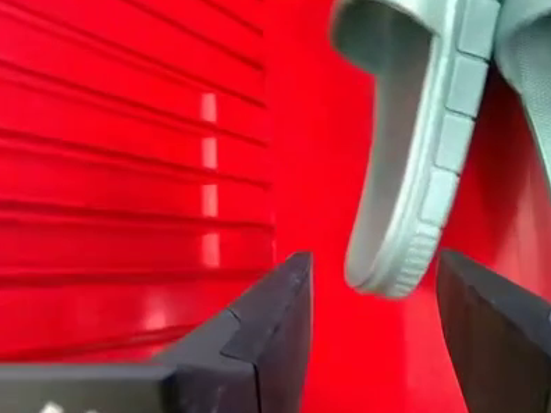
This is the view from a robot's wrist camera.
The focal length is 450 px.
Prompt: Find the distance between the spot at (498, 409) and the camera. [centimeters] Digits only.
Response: 7.2

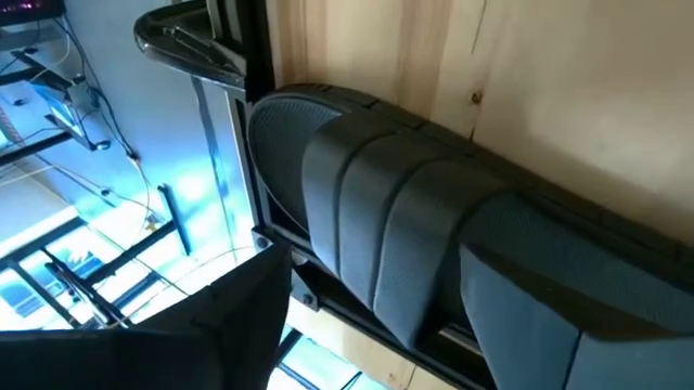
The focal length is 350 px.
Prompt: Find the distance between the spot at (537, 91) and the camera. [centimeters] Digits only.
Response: 11.9

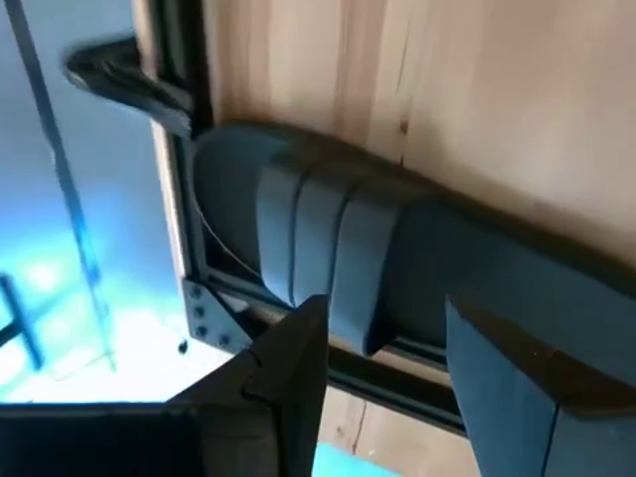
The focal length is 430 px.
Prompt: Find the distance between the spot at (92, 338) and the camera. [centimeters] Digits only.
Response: 229.5

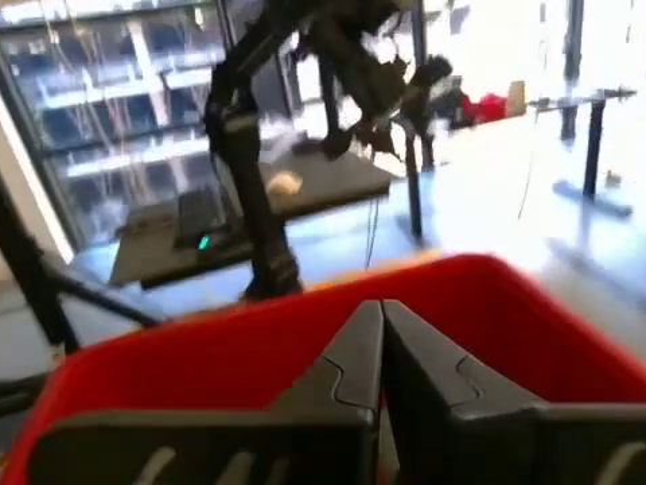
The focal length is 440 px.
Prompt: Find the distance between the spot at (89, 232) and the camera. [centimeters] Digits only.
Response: 381.3

